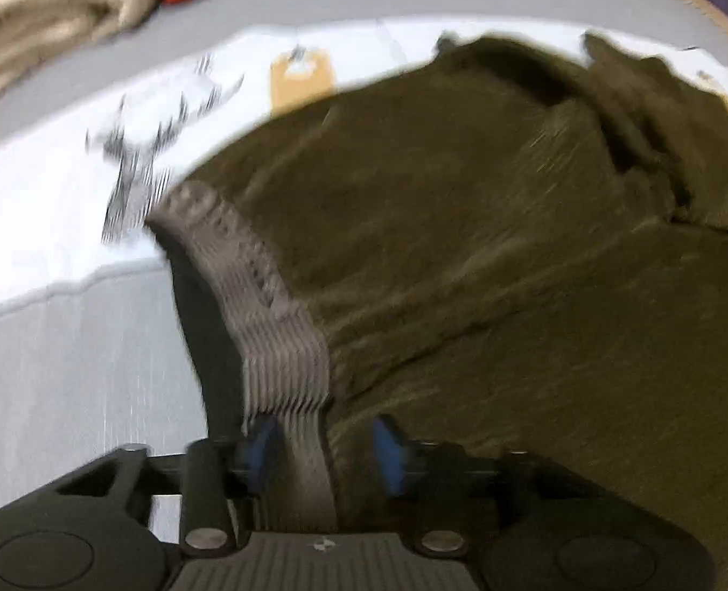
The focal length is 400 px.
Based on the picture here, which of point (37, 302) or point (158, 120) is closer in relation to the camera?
point (37, 302)

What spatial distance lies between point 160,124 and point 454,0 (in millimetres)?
442

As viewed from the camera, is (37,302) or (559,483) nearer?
(559,483)

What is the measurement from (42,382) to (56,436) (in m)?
0.045

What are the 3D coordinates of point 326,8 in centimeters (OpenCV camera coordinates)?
(-4.1, -40.2, 45.5)

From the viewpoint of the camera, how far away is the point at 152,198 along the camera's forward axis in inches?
11.39

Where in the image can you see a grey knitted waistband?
(274,311)

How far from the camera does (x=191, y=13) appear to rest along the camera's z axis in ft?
1.697

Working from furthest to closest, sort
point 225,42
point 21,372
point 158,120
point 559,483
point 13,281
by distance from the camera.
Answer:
point 225,42, point 158,120, point 13,281, point 21,372, point 559,483

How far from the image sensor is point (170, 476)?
0.082 m

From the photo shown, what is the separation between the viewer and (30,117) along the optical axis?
42.8 centimetres

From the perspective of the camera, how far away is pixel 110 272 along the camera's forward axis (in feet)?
0.839

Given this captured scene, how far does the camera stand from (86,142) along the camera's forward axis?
13.79 inches

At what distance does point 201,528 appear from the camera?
58 mm

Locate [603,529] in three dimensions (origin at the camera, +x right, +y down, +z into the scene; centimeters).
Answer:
(4.6, 4.1, 5.5)

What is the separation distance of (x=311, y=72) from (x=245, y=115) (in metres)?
0.087

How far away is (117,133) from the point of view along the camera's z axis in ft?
1.139

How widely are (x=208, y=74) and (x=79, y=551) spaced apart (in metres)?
0.467
